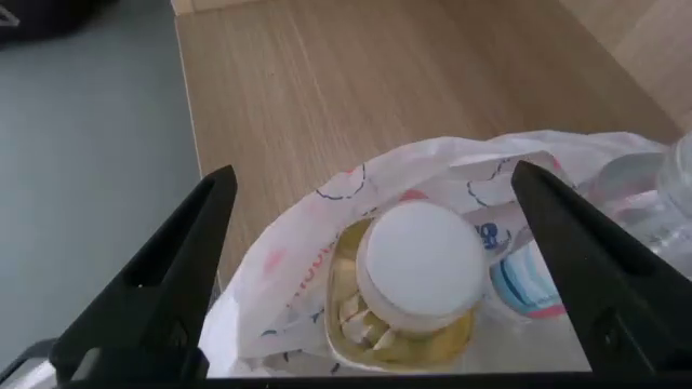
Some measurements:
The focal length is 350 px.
Q: the depth at the surface at [671, 58]? A rough figure will do.
A: The depth is 34 cm.
Q: I want to know how far the surface at [638, 113] is from the camera. A rough figure will do.
A: 37 cm.
Q: Is the separation between the surface at [595, 70] and the camera under 20 cm?
A: No.
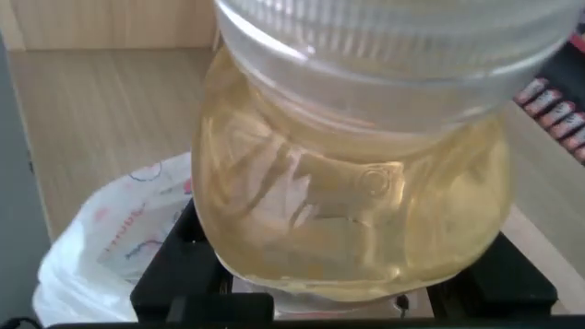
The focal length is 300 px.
Q: the depth at the surface at [194, 52]? A rough figure will do.
A: The depth is 62 cm.
Q: I want to know how far the bag at [100, 248] is from the camera. A rough figure will do.
A: 27 cm.
Q: Is the separation between the surface at [156, 229] and the camera under 86 cm?
A: Yes.
